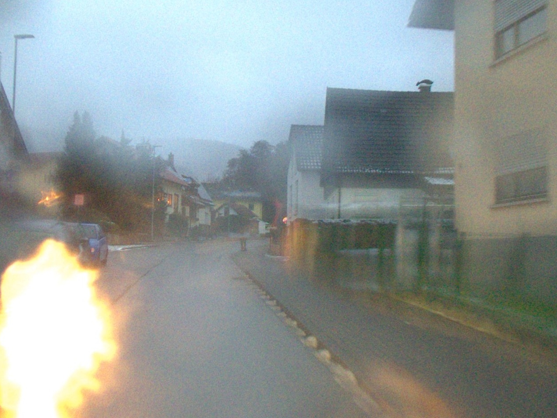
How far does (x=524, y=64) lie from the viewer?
14268mm

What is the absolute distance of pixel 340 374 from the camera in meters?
7.31

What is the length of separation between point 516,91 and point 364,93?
2872 cm

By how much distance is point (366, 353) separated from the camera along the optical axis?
786 centimetres

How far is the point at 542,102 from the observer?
13.6 meters

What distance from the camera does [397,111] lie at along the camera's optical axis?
41.9m

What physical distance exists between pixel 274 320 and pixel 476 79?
787 centimetres

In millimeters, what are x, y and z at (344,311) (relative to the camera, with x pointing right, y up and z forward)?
(1058, -1562, 11642)

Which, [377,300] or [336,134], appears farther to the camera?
[336,134]

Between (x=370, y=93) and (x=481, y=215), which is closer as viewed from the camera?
(x=481, y=215)

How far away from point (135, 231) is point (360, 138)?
28.4m

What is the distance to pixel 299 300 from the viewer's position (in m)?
13.3

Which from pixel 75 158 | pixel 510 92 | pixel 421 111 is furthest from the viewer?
pixel 75 158

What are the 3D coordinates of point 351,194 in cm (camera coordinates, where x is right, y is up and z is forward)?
(388, 75, 3863)

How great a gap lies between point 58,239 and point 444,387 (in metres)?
4.92

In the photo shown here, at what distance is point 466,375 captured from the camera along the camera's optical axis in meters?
6.81

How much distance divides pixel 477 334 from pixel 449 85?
8740mm

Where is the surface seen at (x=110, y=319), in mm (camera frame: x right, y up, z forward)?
(-2516, -1581, 10662)

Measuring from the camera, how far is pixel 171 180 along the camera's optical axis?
256 ft

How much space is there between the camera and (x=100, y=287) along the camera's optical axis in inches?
634

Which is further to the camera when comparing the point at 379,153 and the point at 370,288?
the point at 379,153

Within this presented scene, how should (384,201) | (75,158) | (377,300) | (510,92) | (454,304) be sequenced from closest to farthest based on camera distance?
(454,304) → (377,300) → (510,92) → (384,201) → (75,158)

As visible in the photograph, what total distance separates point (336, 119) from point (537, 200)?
27.9 metres
